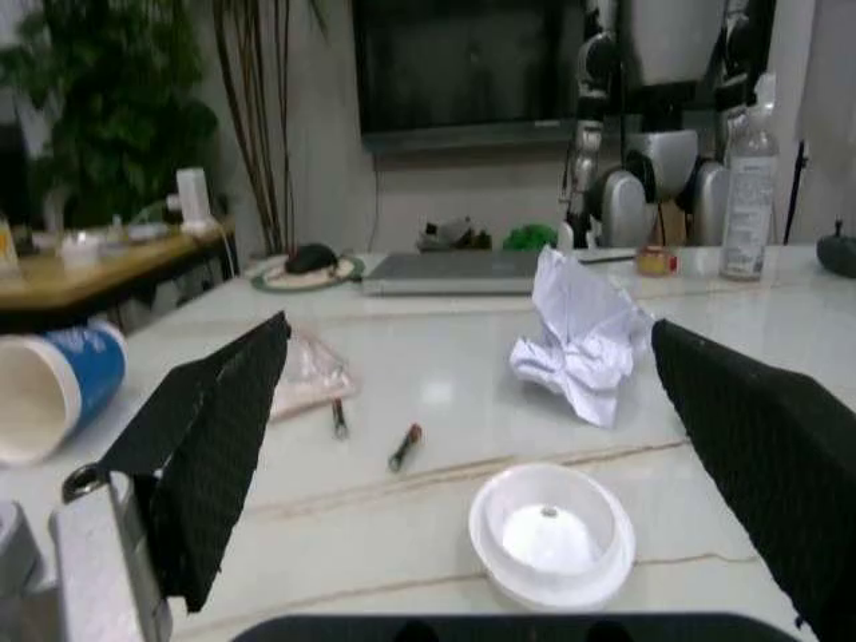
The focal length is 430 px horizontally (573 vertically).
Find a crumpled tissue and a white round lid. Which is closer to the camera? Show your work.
Crumpled tissue: pixel (582, 336), depth ≈ 43.4 cm
White round lid: pixel (551, 534), depth ≈ 26.8 cm
Comparison: 26.8 < 43.4
Closer: white round lid
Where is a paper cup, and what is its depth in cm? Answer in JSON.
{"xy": [55, 388], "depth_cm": 38.9}
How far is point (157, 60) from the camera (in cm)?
228.4
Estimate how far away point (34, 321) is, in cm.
99.3
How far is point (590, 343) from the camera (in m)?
0.424
